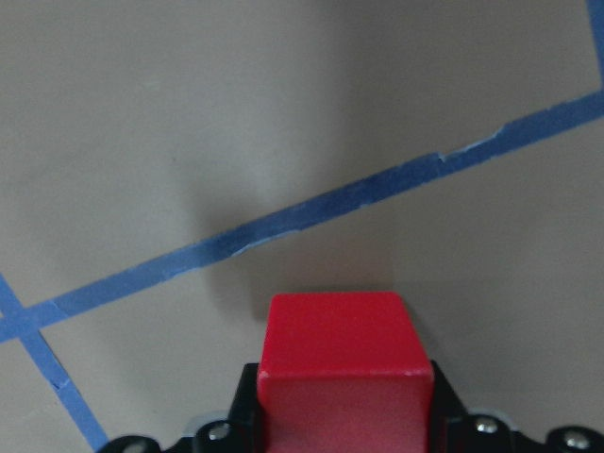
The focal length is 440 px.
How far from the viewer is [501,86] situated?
0.492 ft

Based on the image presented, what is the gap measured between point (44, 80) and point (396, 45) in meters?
0.123

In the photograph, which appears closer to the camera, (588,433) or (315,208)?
(588,433)

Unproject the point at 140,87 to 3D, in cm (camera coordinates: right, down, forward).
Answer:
(-5.8, -4.8, 15.2)

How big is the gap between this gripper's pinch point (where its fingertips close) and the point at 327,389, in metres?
0.040

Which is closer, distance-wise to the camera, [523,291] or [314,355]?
[314,355]

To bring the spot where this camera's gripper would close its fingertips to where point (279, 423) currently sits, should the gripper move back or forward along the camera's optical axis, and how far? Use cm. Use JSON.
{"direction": "back", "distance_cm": 3.5}

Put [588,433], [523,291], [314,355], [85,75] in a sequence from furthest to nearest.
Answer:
[523,291]
[85,75]
[314,355]
[588,433]

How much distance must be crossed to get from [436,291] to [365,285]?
0.028m

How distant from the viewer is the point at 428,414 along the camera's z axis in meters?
0.127

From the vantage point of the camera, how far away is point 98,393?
0.192 m

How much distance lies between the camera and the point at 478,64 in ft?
0.486

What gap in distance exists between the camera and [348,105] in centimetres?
15.3

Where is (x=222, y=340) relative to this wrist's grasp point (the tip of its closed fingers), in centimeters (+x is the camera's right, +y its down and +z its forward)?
(-4.7, -1.0, 2.2)

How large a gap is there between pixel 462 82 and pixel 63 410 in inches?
8.45

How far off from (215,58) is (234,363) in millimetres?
122

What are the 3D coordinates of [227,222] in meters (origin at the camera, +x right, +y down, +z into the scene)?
(-0.030, -0.001, 0.167)

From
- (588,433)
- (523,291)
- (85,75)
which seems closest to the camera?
(588,433)

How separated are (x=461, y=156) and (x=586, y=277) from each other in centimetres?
7.2

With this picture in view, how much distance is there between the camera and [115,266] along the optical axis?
173mm

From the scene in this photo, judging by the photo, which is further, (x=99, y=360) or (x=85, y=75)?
(x=99, y=360)

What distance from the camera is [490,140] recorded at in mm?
156

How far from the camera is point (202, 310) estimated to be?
179 mm

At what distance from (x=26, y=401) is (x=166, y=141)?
13.7 centimetres

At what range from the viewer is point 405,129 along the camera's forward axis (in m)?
0.155

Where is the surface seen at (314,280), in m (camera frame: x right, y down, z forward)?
(0.003, 0.022, 0.174)

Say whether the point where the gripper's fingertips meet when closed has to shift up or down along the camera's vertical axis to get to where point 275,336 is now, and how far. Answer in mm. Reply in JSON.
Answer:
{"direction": "up", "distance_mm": 23}
